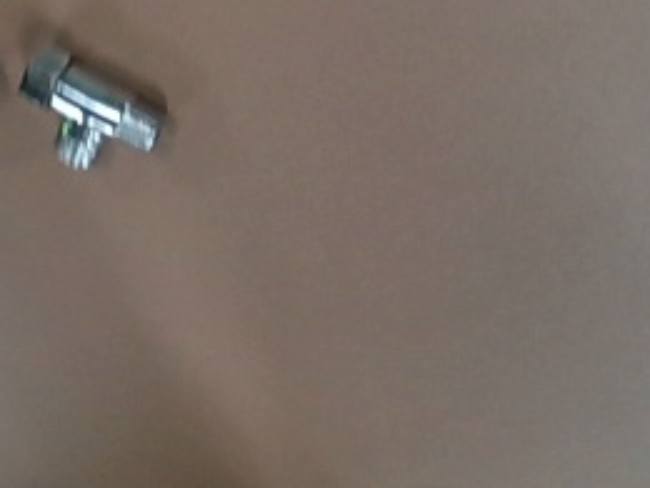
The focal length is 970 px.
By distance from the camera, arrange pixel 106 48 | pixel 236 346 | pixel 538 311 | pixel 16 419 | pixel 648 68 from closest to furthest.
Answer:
pixel 648 68, pixel 106 48, pixel 538 311, pixel 236 346, pixel 16 419

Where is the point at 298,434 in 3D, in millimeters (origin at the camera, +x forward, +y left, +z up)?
(462, 14, -88)

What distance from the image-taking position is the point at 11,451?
51.0 centimetres

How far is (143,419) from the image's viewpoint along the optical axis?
0.478m

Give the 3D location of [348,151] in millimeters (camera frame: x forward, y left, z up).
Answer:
(381, -8, 36)

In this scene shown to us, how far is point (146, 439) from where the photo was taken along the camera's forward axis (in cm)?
48.4

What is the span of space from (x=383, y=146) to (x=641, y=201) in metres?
0.095

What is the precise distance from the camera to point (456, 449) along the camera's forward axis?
1.472 feet

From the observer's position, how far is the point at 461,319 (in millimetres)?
412

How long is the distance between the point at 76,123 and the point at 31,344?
138 mm

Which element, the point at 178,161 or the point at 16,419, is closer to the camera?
the point at 178,161

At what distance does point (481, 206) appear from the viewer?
38.4cm

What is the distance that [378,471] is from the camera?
1.526ft

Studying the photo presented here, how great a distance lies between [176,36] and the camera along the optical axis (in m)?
0.369

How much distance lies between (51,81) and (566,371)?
239 millimetres

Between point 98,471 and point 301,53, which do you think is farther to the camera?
point 98,471

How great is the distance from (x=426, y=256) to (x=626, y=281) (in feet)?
0.246

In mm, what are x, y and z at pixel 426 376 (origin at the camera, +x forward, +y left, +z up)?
(431, -42, -56)

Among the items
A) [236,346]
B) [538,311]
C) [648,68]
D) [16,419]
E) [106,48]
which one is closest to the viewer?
[648,68]

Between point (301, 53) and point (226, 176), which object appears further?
point (226, 176)

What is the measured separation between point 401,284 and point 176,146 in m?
0.108

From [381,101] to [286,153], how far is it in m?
0.045

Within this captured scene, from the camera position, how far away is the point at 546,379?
1.378 ft
